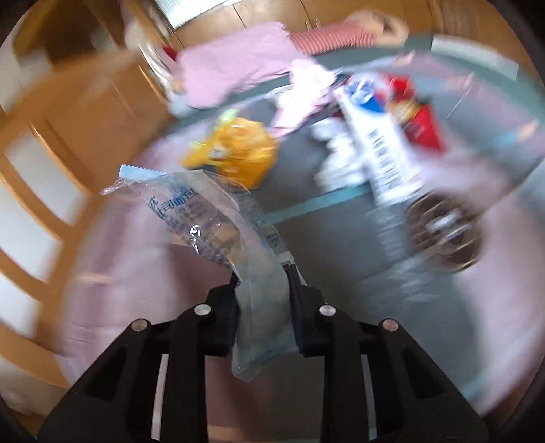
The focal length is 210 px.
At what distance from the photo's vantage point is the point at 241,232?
0.100m

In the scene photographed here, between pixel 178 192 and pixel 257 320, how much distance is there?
0.234 feet

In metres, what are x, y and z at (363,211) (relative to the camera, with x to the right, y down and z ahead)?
(0.085, -0.007, 0.167)

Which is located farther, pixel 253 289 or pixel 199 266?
pixel 199 266

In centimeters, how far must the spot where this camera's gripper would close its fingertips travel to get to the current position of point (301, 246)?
5.4

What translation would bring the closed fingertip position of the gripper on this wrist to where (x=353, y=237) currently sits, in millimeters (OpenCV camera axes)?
(72, -20, 26)

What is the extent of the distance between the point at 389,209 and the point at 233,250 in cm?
13.7

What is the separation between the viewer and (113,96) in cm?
48.3

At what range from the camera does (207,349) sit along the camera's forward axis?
0.199 feet

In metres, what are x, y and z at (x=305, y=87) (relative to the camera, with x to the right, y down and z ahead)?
(0.061, -0.196, 0.262)

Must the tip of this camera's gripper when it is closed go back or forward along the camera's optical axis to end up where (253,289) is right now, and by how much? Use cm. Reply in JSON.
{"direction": "back", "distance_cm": 4.2}

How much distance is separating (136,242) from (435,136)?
43.4 centimetres

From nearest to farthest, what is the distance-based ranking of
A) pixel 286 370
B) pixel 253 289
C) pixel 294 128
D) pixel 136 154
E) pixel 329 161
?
pixel 253 289, pixel 286 370, pixel 329 161, pixel 294 128, pixel 136 154

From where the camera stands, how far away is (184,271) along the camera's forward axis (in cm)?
21.0

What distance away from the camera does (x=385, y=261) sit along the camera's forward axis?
133 millimetres

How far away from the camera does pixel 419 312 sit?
3.93 inches

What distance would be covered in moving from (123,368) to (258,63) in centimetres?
80.6

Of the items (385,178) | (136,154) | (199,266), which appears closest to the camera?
(385,178)

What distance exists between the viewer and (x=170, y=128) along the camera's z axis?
2.485ft

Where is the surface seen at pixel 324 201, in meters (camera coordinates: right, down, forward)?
(0.057, -0.017, 0.192)

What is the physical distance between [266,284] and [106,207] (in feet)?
1.698

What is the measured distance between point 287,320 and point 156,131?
0.837 m

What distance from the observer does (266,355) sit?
0.081 m

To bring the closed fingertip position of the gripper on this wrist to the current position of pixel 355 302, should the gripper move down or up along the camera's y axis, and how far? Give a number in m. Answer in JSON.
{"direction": "down", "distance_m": 0.022}

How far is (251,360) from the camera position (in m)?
0.077

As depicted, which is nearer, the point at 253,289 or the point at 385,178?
the point at 253,289
